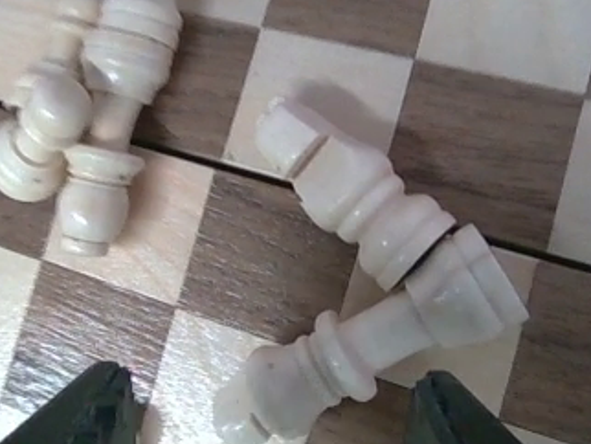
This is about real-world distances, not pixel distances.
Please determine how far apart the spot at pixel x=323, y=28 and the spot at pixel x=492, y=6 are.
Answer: I get 3.2 centimetres.
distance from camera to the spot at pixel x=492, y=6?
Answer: Somewhere near 13.1 centimetres.
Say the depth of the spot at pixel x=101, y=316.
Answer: It's about 14.3 centimetres away.
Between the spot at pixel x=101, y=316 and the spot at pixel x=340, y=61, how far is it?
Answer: Straight line: 6.8 centimetres.
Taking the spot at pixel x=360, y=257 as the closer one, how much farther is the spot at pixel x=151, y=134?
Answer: The spot at pixel x=151, y=134 is 2.1 centimetres farther back.
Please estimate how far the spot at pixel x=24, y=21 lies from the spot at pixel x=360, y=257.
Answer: Somewhere around 9.0 centimetres.
